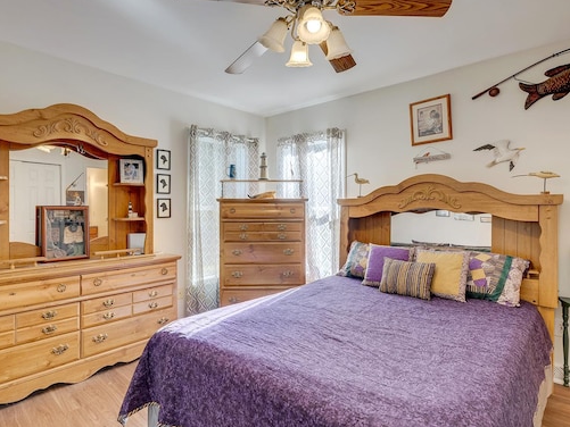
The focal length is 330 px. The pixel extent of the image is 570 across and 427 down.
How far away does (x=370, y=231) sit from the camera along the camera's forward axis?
3.38 metres

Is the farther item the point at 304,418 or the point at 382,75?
the point at 382,75

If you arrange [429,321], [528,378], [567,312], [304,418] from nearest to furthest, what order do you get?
[304,418], [528,378], [429,321], [567,312]

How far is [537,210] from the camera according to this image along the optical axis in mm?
2468

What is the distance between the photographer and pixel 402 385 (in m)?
1.22

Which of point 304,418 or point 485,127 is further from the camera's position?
point 485,127

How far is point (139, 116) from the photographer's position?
10.7 ft

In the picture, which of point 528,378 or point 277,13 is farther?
point 277,13

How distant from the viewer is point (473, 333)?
5.76ft

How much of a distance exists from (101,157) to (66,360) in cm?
170

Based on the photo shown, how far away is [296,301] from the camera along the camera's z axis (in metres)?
2.29

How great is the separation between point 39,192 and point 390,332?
2.75 metres

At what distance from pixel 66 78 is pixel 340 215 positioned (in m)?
2.81

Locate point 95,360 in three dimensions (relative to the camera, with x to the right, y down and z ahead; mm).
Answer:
(-1493, 1156, 2507)

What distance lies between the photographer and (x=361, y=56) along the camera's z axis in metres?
2.76

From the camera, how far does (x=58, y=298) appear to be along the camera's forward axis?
2.34m

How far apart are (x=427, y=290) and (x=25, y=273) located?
2.83 m

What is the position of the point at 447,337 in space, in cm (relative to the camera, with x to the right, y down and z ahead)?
(82, 63, 169)

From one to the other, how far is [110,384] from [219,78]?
2.83m

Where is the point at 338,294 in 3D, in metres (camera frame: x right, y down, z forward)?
(0.40, 0.61, 2.47)

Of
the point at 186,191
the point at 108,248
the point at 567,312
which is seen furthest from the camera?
the point at 186,191

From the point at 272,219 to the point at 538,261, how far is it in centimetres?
224

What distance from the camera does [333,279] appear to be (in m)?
2.93
